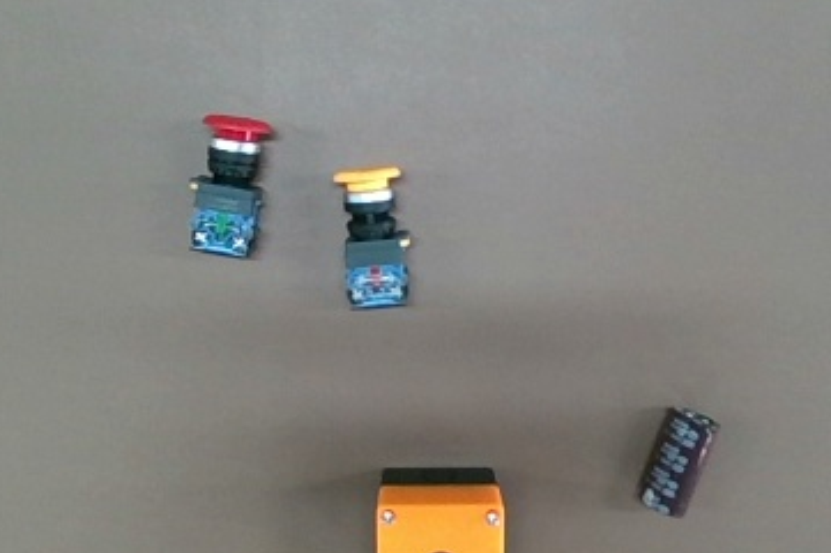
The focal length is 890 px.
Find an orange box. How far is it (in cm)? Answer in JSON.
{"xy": [438, 517], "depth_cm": 50.0}
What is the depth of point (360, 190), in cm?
50.9
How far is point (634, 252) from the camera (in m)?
0.539
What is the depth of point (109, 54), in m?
0.514
